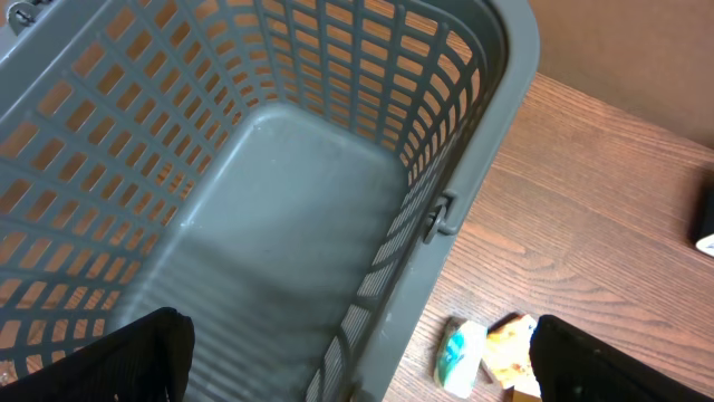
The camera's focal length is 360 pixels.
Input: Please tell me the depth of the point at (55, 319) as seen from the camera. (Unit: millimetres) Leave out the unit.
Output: 305
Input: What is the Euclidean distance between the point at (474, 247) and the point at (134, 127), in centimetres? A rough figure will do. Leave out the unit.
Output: 39
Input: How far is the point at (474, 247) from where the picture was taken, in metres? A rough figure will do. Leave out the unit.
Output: 0.46
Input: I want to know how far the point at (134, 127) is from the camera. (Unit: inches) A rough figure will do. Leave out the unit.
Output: 12
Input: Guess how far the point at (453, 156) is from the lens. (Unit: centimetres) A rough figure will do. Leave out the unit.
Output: 21
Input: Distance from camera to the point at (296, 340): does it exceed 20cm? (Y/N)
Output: Y
